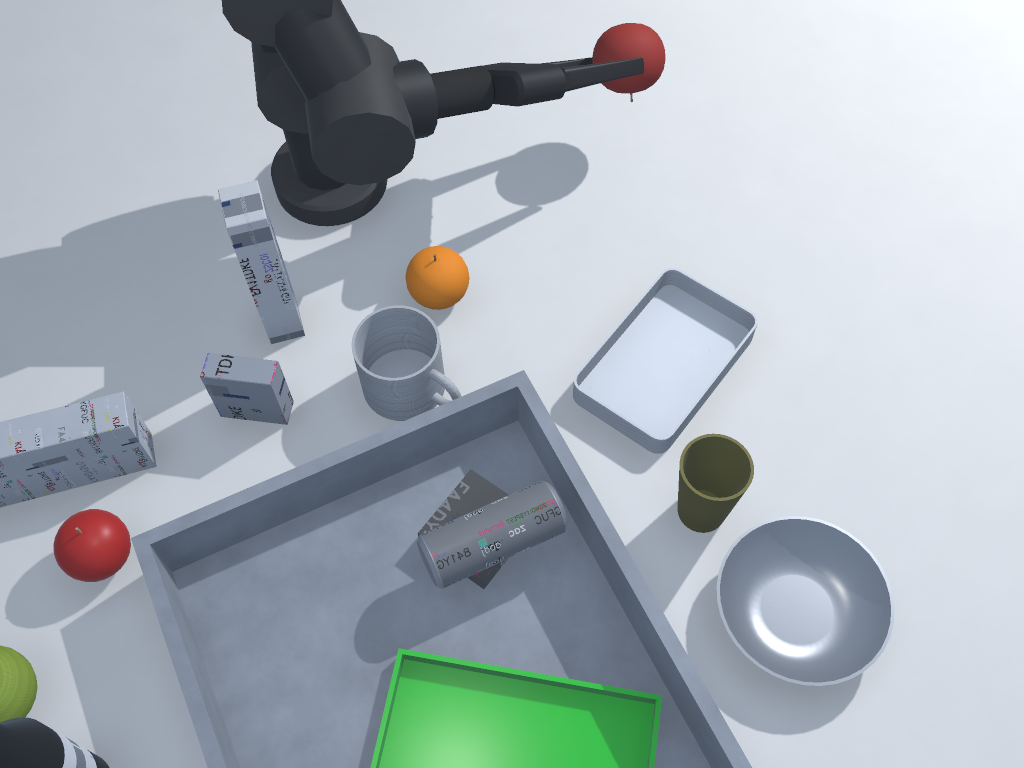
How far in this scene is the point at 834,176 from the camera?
129.3cm

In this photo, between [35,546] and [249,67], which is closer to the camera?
[35,546]

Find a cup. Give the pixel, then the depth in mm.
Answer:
(712,477), 1068 mm

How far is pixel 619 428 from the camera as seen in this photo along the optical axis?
112.2 cm

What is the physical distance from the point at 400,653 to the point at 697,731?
0.895 feet

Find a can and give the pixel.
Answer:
(492,534)

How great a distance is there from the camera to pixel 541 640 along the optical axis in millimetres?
1018

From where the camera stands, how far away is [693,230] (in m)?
1.256

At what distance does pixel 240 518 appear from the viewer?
1.031 m

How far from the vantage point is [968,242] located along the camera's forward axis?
124.3cm

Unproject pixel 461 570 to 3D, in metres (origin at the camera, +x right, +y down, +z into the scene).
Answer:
(-0.045, 0.168, 0.984)

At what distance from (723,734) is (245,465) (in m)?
0.535

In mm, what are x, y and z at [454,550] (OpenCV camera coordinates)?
(-52, 149, 980)

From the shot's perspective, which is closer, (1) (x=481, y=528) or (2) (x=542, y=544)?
(1) (x=481, y=528)

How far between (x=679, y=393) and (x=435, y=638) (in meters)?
0.359

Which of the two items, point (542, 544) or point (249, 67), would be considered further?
point (249, 67)

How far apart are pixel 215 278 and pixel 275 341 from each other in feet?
0.383

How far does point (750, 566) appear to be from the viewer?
1.041 metres

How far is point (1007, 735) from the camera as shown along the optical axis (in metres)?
0.974
